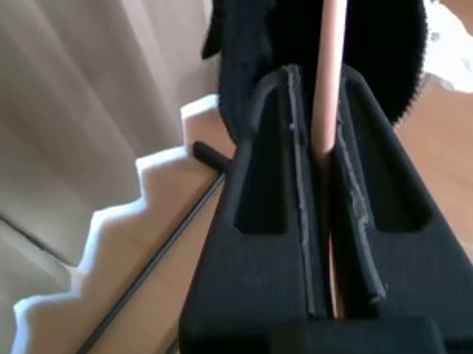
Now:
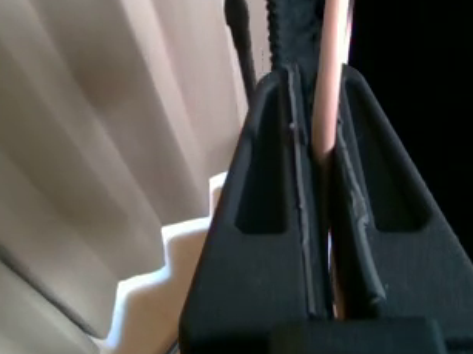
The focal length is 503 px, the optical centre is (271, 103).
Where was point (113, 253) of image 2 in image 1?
[86, 185]
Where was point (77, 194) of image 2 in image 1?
[45, 126]
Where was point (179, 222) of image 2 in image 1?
[153, 153]
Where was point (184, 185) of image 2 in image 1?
[157, 115]
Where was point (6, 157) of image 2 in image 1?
out of view
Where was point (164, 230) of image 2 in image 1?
[138, 161]
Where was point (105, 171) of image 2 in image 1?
[73, 102]
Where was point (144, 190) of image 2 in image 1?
[113, 121]
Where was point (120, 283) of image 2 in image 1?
[95, 214]
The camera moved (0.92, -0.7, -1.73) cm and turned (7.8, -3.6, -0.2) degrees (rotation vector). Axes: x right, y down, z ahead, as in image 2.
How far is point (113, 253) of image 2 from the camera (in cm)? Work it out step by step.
Same point in image 1: (86, 185)
Lens distortion: small
Corrected for the turn = (86, 185) rotated by (-7.8, 3.6, 0.2) degrees = (116, 254)
Parallax in x = 116 - 113 = 3 px, too small to triangulate
Estimated depth ≈ 118.6 cm
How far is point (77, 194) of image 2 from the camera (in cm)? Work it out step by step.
Same point in image 1: (45, 126)
Lens distortion: small
Corrected for the turn = (45, 126) rotated by (-7.8, 3.6, 0.2) degrees = (79, 193)
Parallax in x = 79 - 77 = 2 px, too small to triangulate
Estimated depth ≈ 99.9 cm
